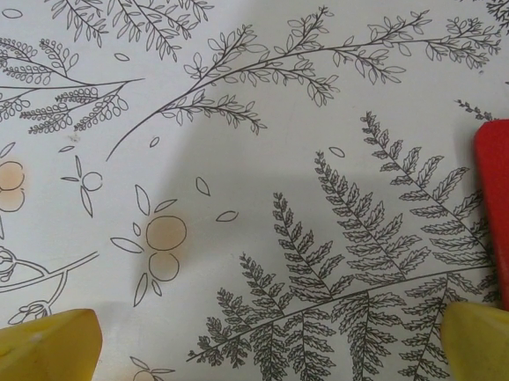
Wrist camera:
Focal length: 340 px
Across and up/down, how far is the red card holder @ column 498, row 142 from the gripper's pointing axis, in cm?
6.6 cm right, 4.4 cm up.
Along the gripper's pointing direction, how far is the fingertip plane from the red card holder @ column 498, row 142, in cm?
2.6 cm.
